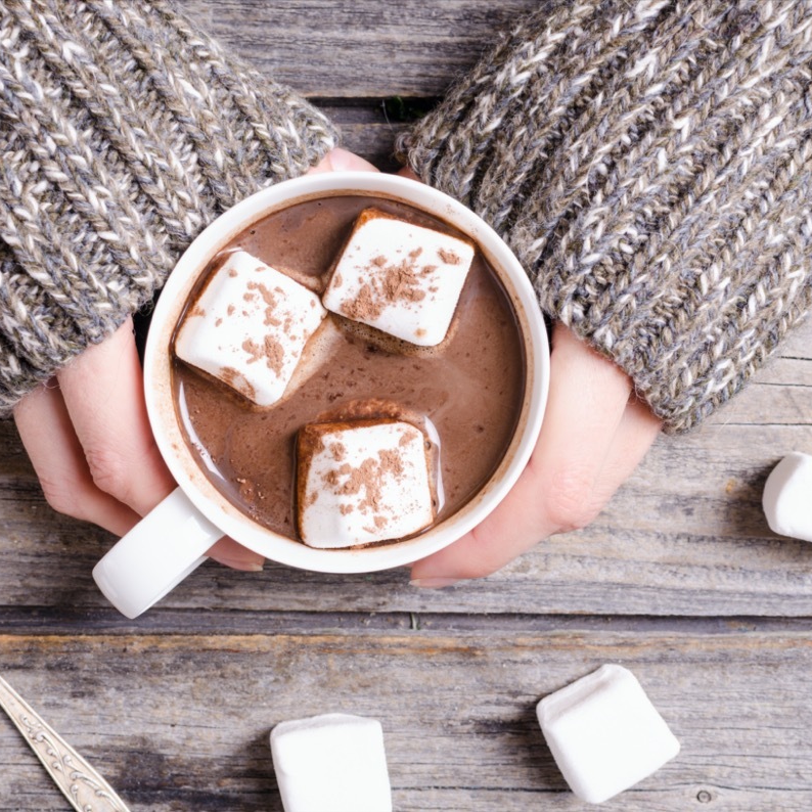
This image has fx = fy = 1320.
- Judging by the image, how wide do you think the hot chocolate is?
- Around 8.7 cm
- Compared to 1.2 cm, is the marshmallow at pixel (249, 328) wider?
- Yes
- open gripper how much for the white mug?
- Around 9.3 cm
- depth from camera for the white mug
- Around 31.5 cm
